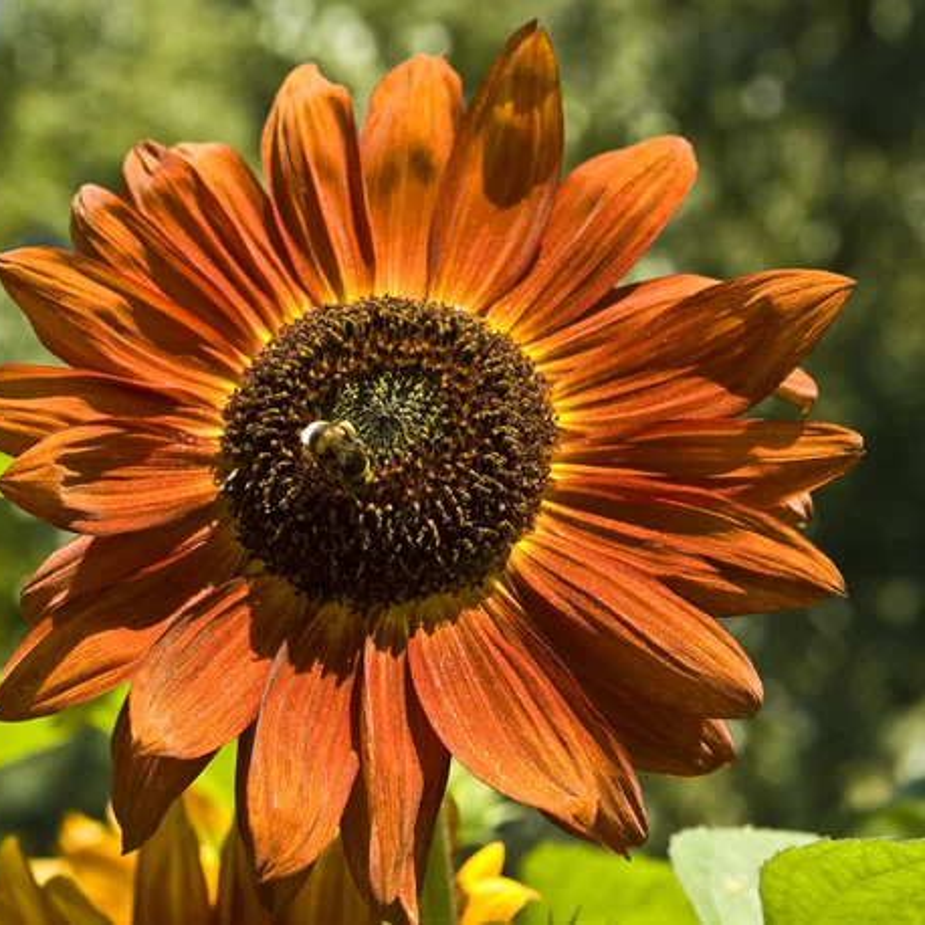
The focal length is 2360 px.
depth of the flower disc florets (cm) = 42
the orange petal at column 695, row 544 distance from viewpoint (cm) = 38
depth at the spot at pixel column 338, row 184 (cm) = 42
